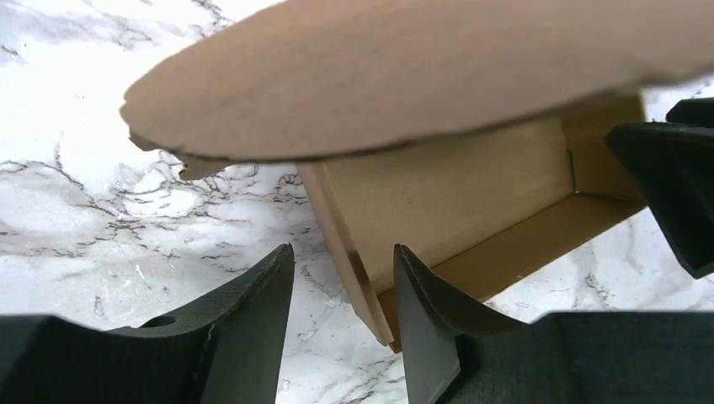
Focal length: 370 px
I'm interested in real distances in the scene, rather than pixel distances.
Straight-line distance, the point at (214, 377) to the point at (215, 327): 0.9 centimetres.
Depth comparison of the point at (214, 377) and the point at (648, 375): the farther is the point at (214, 377).
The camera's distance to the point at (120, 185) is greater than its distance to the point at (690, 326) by 13.5 centimetres.
